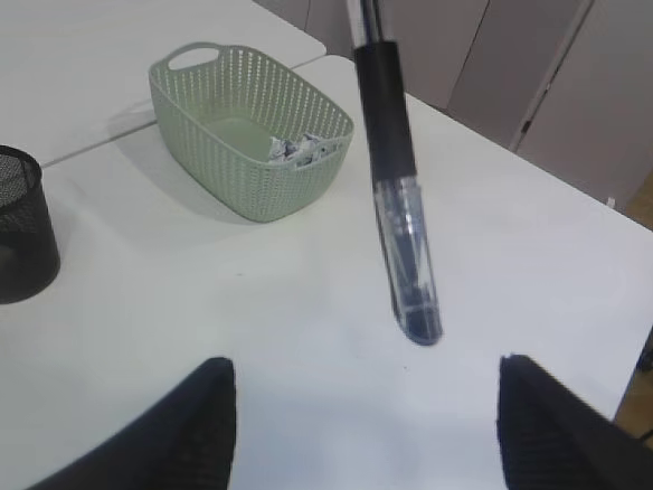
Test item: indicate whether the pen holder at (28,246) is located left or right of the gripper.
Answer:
Left, judging by the image.
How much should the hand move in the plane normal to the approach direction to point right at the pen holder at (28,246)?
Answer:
Shift 26.9 centimeters left and 8.4 centimeters down.
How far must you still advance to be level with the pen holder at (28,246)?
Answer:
31.3 centimeters forward.
